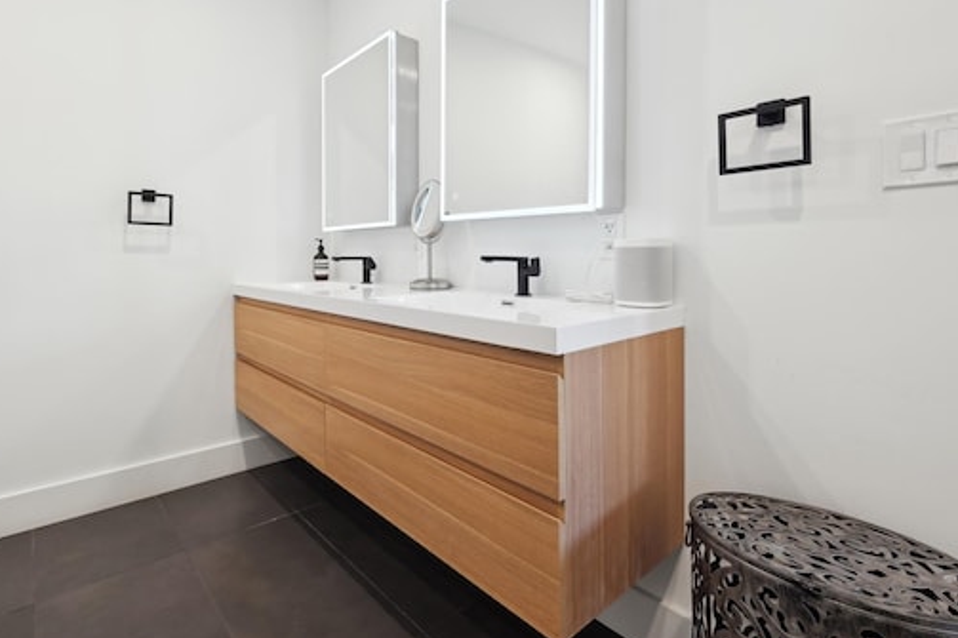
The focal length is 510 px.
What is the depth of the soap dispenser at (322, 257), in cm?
262.5
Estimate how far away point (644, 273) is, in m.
1.25
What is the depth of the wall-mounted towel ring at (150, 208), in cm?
221.7
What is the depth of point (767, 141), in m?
1.12
